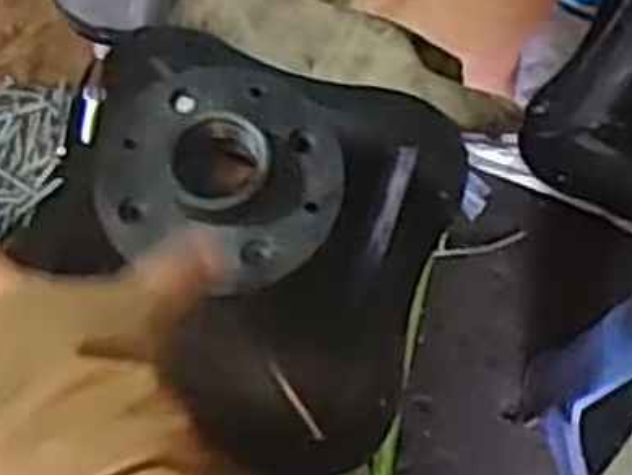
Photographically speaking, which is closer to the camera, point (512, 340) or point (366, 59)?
point (366, 59)

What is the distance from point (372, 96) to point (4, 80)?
0.563ft

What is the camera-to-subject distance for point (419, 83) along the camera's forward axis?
1.813 ft

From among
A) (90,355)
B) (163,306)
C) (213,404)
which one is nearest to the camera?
(90,355)

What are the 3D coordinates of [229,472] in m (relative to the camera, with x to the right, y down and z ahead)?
(-0.037, 0.100, 0.490)

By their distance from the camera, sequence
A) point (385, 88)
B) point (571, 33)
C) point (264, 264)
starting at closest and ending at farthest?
point (264, 264) < point (385, 88) < point (571, 33)

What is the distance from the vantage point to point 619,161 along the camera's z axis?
2.457 feet

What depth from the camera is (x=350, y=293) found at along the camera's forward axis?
1.705 feet

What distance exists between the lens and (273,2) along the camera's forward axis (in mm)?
558

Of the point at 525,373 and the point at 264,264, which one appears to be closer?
the point at 264,264

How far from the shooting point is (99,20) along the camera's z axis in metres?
0.319

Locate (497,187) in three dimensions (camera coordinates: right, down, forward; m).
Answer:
(0.127, -0.035, 0.806)

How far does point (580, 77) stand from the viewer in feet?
2.437

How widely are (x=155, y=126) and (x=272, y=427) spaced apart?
0.140m

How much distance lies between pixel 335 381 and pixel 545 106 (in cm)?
30.5

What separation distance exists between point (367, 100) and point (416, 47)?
5.7 cm

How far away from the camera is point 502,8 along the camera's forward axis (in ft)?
2.257

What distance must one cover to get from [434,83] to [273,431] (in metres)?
0.184

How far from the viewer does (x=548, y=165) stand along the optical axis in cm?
73.8

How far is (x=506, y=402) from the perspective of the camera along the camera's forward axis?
76.5cm

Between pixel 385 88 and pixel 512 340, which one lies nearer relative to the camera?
pixel 385 88

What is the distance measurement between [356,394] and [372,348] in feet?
0.073

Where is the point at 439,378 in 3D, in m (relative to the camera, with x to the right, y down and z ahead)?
(0.082, 0.093, 0.767)
